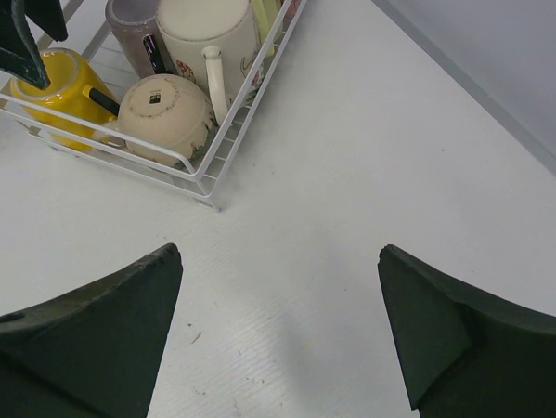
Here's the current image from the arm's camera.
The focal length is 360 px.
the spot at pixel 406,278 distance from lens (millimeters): 117
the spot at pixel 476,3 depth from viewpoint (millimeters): 447
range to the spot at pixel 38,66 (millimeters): 329
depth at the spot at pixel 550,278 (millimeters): 394
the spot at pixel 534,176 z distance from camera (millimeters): 440
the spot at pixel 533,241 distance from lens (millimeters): 410
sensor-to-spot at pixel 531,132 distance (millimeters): 467
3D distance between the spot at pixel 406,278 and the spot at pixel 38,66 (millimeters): 369
